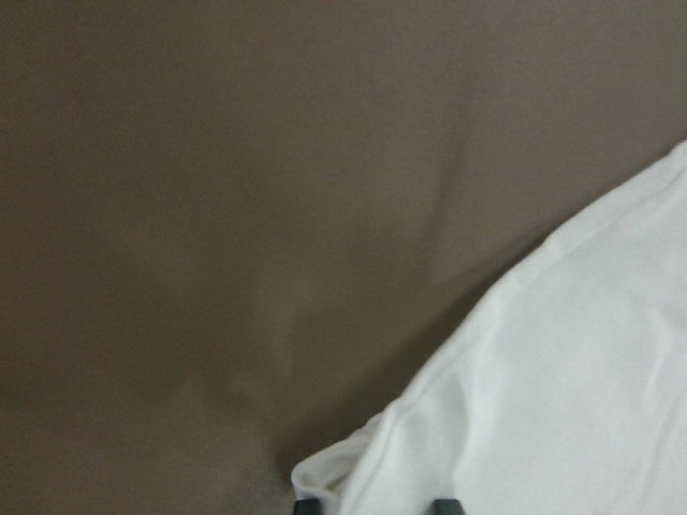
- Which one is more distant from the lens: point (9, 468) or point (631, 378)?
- Point (631, 378)
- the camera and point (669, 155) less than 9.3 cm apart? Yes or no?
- No
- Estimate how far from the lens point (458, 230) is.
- 15.3 cm
